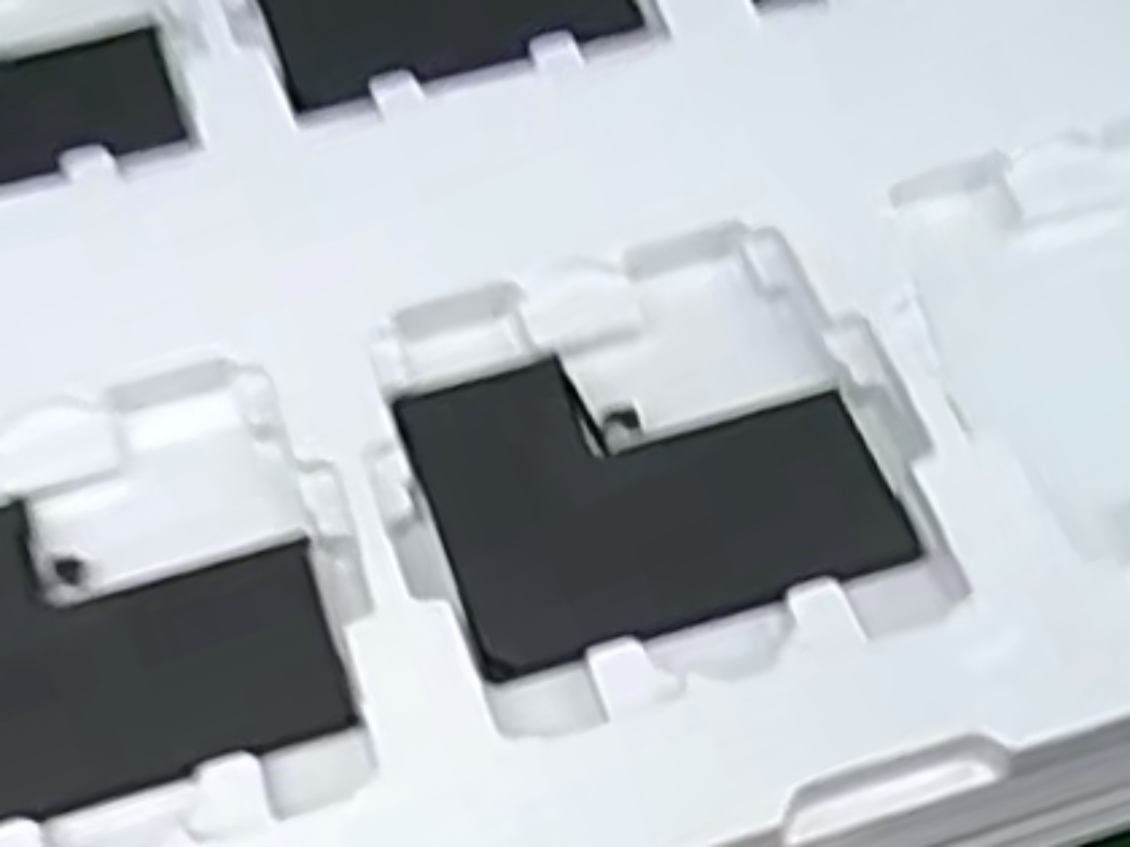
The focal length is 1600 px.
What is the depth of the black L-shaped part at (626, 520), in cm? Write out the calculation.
Opposite edges: (441, 543), (855, 422)
True span ≈ 7.6 cm
Apparent span = √((855 − 441)² + (543 − 422)²) = 431 px
Distance = focal length × true span ÷ apparent span = 1600 × 7.6 ÷ 431 = 28.2 cm
